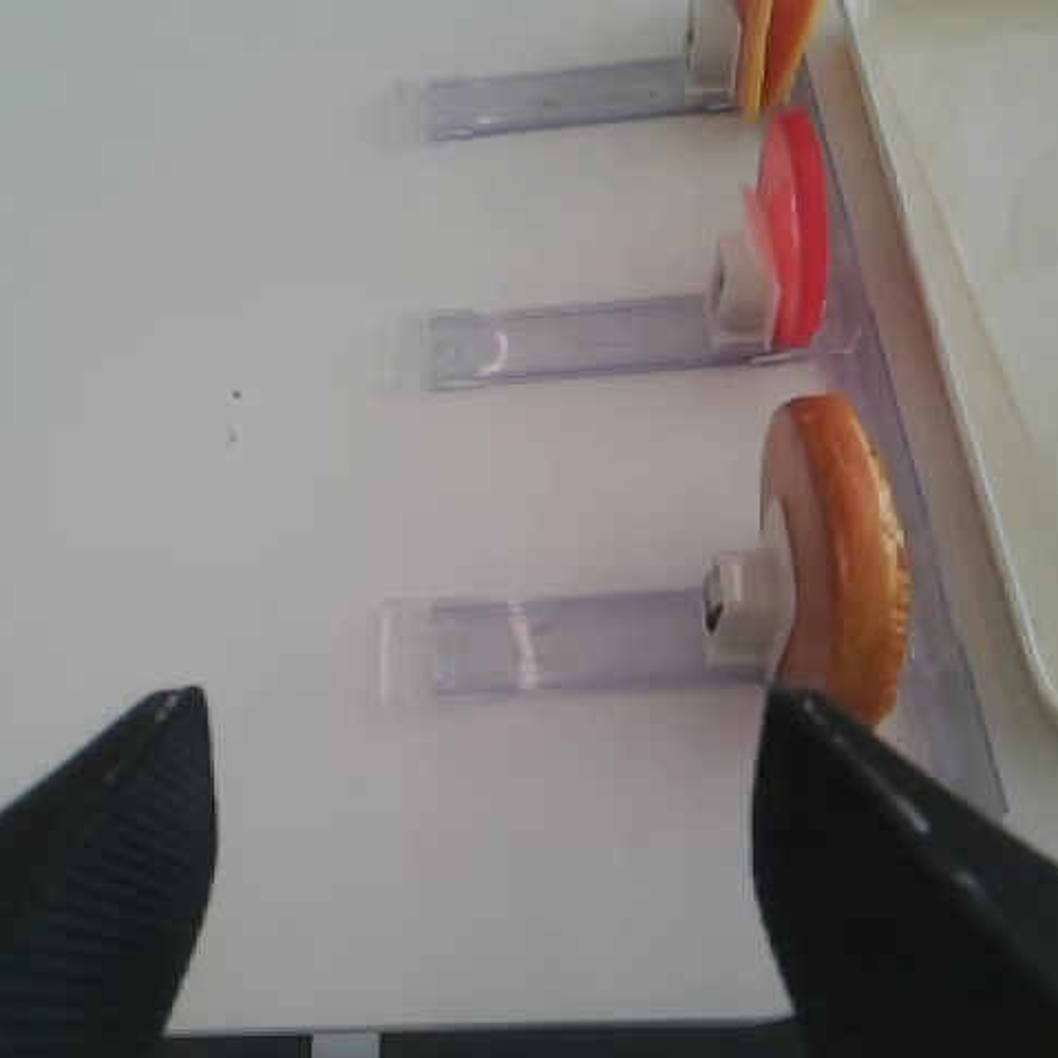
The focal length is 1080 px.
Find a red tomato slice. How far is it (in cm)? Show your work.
Location: (794, 166)
Edges: (784, 109), (808, 342)
Size in pixels = sqrt((808 - 784)^2 + (342 - 109)^2) = 234 px
True size ≈ 7.8 cm
Depth = focal length * true size / size in pixels = 1080 * 7.8 / 234 = 36.0 cm
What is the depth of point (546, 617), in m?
0.365
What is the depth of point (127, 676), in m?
0.370
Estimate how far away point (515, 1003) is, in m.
0.306
